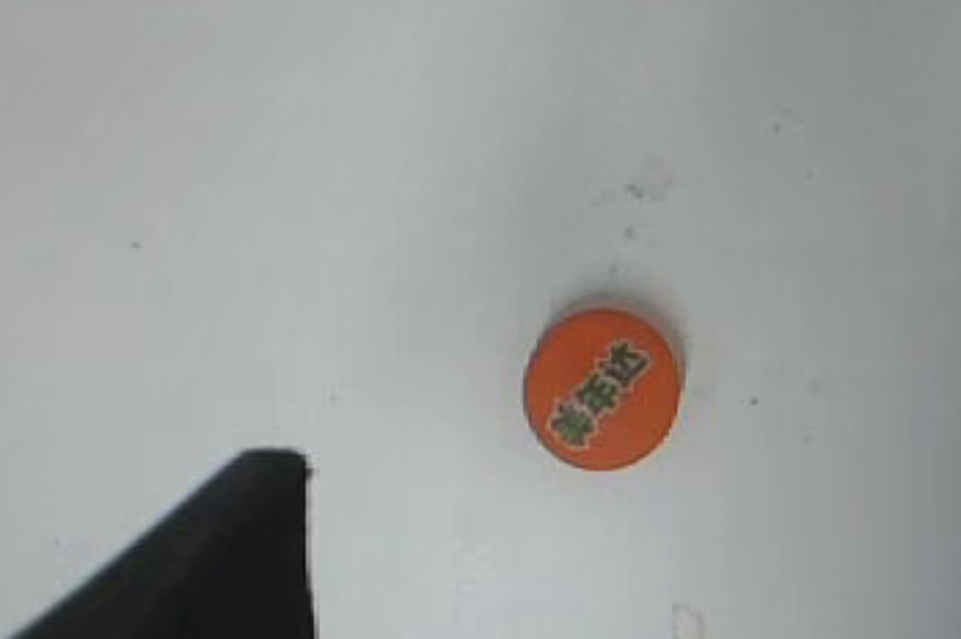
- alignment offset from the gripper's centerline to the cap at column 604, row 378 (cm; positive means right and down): -0.9, 4.4
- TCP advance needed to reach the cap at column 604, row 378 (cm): 10.9
